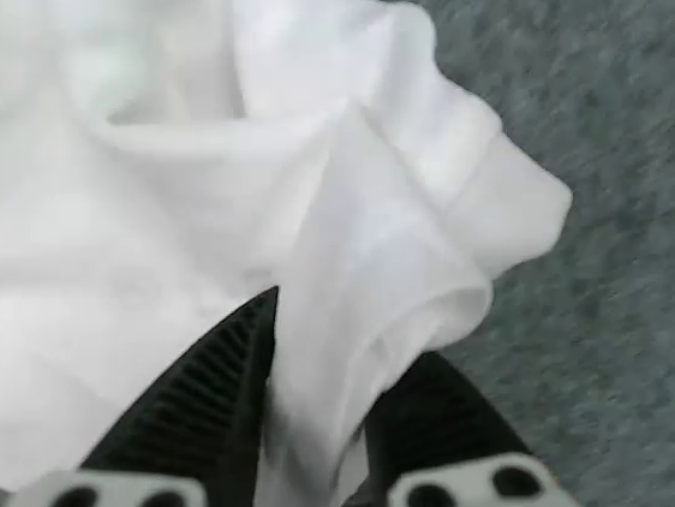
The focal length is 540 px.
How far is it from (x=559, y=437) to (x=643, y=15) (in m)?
0.17

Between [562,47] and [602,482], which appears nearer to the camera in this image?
[562,47]

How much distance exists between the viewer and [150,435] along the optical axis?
8.8cm

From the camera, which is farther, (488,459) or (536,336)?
(536,336)

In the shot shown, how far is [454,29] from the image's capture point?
0.481 ft

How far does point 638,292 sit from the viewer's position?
0.679ft

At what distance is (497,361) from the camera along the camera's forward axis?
0.21 metres

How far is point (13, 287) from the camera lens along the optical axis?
0.488 ft

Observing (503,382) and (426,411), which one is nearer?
(426,411)

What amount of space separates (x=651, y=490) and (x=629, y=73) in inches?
8.39

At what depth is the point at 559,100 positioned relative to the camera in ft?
0.54

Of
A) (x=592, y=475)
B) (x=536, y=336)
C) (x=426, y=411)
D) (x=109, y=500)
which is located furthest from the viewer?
(x=592, y=475)

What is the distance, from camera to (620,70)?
16.3 centimetres

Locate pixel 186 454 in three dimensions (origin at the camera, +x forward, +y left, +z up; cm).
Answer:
(8.5, 2.3, -3.1)

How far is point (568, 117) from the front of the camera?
0.17 m

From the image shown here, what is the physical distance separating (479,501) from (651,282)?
0.550 ft

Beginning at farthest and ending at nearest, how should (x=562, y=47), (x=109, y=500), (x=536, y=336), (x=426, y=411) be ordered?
(x=536, y=336) → (x=562, y=47) → (x=426, y=411) → (x=109, y=500)

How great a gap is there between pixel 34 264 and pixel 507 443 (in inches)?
4.99

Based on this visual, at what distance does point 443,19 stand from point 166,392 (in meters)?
0.12

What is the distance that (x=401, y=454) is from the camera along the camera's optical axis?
3.38 inches

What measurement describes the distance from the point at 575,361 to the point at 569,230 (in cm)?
6.1

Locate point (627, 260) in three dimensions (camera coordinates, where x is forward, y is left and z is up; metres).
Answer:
(0.198, -0.105, -0.002)

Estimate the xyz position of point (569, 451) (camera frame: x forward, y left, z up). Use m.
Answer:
(0.244, -0.103, -0.087)
